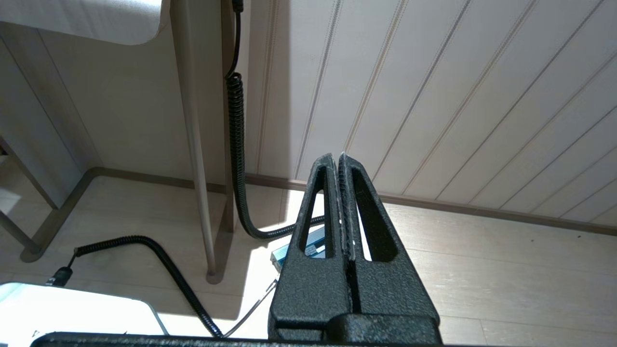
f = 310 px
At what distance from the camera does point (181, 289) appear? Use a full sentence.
Measured from the camera, point (181, 289) is 80.5 centimeters away.
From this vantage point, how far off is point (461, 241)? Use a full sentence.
The picture puts point (461, 241) at a depth of 106.2 centimeters.
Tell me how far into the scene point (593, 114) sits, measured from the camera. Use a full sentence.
The camera's distance to point (593, 114) comes out to 81.4 centimeters.
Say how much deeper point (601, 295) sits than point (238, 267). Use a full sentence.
Compared with point (238, 267), point (601, 295) is farther from the lens by 16.9 centimeters.
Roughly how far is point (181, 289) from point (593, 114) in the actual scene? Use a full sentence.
In the real scene, point (181, 289) and point (593, 114) are separated by 117.5 centimeters, point to point.
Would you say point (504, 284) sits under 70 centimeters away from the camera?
No
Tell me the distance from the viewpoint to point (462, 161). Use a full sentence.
The z-distance from the camera to point (462, 161) is 99.4 centimeters.
